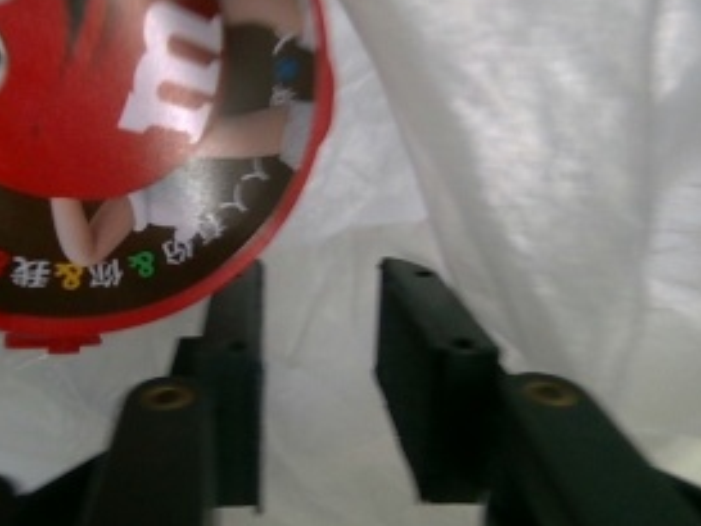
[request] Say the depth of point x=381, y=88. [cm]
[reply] roughly 17.3 cm
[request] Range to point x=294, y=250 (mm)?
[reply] roughly 165 mm
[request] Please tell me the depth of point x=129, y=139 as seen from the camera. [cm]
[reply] roughly 5.9 cm
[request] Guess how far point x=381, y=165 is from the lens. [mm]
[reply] roughly 176 mm
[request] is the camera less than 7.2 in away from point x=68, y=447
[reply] yes
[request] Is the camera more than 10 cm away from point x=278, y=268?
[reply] yes
